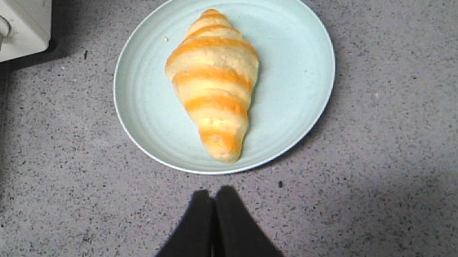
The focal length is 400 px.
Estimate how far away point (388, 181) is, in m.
0.308
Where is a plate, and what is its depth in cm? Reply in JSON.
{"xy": [287, 34], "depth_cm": 38.3}
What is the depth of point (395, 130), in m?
0.325
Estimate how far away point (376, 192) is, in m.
0.306
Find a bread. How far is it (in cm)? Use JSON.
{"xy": [211, 69], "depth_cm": 33.2}
